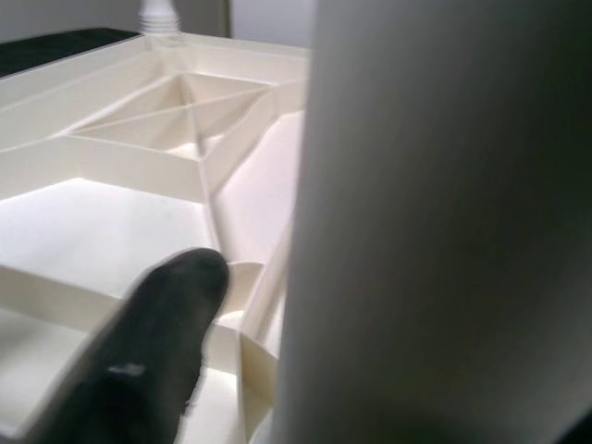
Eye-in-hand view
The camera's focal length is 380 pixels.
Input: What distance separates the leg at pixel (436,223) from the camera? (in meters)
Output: 0.056 m
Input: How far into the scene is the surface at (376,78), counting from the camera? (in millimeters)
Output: 55 mm
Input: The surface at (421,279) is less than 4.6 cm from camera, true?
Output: no
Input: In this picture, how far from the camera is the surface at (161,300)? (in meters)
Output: 0.072 m
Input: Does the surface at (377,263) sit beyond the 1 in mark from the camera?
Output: yes
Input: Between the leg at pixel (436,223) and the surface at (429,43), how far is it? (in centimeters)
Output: 2.5 cm
